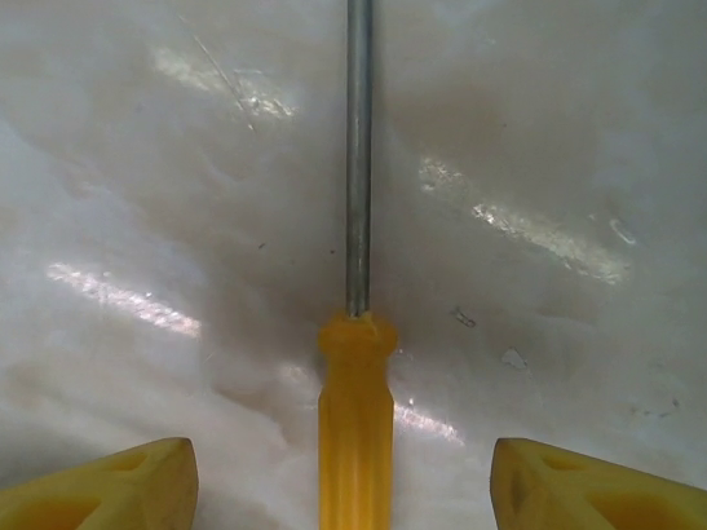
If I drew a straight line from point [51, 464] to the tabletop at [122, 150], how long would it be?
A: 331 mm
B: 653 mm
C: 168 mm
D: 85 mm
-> D
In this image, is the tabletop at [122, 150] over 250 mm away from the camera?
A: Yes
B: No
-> B
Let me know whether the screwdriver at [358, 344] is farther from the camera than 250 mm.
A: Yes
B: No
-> B
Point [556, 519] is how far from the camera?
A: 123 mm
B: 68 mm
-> B
